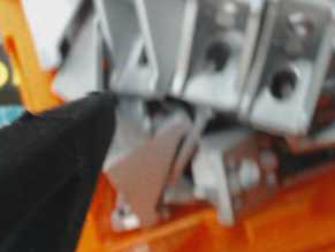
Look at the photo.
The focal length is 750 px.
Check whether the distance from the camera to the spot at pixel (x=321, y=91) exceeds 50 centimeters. no
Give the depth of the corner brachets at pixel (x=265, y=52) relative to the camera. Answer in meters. ~0.203 meters
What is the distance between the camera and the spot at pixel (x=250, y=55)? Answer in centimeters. ~20.1 centimeters
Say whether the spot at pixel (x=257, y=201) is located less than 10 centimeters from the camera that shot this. no
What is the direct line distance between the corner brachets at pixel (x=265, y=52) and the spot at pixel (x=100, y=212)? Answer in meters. ~0.073 meters
